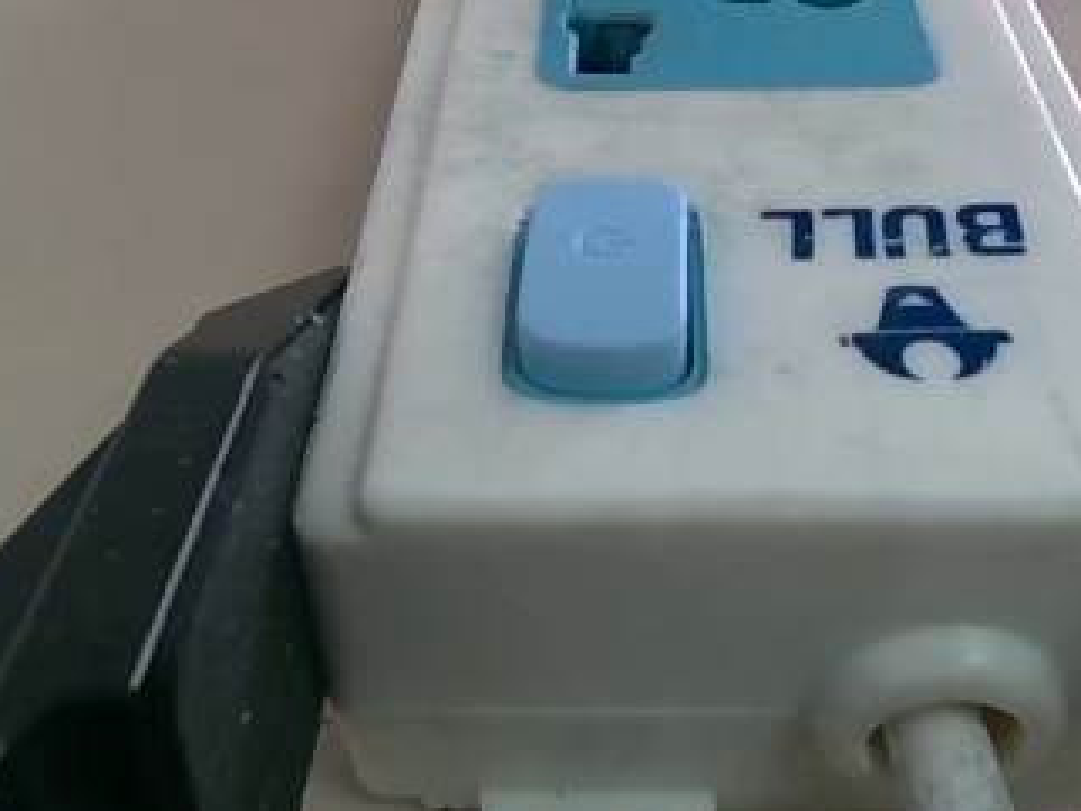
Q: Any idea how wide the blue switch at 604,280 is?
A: 0.011 m.
